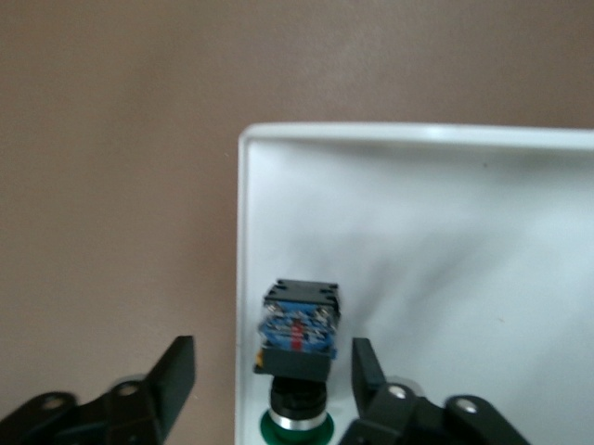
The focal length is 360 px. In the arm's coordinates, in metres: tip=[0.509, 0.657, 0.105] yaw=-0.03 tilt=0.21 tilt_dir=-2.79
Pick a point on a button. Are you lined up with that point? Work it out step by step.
Button: at (297, 351)
Going straight down, the gripper lands at: (280, 343)
Error right in the image ≈ 0.009 m
Error up in the image ≈ -0.002 m
Image right, in the arm's axes = (cos(yaw), sin(yaw)) = (cos(-0.03), sin(-0.03)) = (1.000, -0.030)
Image up, in the arm's axes = (-sin(yaw), cos(yaw)) = (0.030, 1.000)
Move = error right × image right + error up × image up = 0.009 × (1.000, -0.030) + (-0.002) × (0.030, 1.000) = (0.009, -0.002) m
Target = tip + move = (0.509, 0.657) + (0.009, -0.002) = (0.518, 0.655) m
Length of the move = √(0.009² + (-0.002)²) = 0.009 m
Lined up (within 0.02 m)? 0.009 < 0.02, so yes
